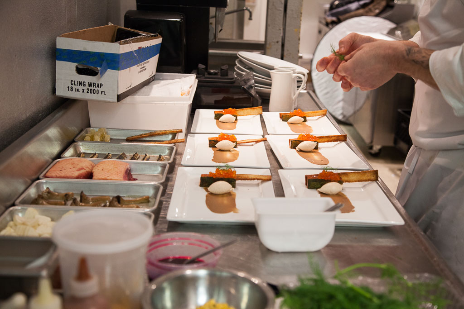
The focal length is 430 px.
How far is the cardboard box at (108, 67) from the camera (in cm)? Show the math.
Opposite edges: (55, 59), (158, 59)
Real span ≈ 36.9 cm
Apparent span = 158 - 55 = 103 px
Distance from the camera = focal length · real span / apparent span = 430 · 36.9 / 103 = 154.0 cm
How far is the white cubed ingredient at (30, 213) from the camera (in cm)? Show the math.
Opposite edges: (23, 214), (39, 214)
Real span ≈ 3.8 cm
Apparent span = 39 - 23 = 16 px
Distance from the camera = focal length · real span / apparent span = 430 · 3.8 / 16 = 102.1 cm
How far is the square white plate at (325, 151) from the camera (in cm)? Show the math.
Opposite edges: (266, 136), (369, 169)
Real span ≈ 40.7 cm
Apparent span = √((369 - 266)² + (169 - 136)²) = 108 px
Distance from the camera = focal length · real span / apparent span = 430 · 40.7 / 108 = 162.0 cm
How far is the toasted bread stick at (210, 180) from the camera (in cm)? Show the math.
Opposite edges: (200, 180), (270, 180)
Real span ≈ 21.6 cm
Apparent span = 270 - 200 = 70 px
Distance from the camera = focal length · real span / apparent span = 430 · 21.6 / 70 = 132.7 cm
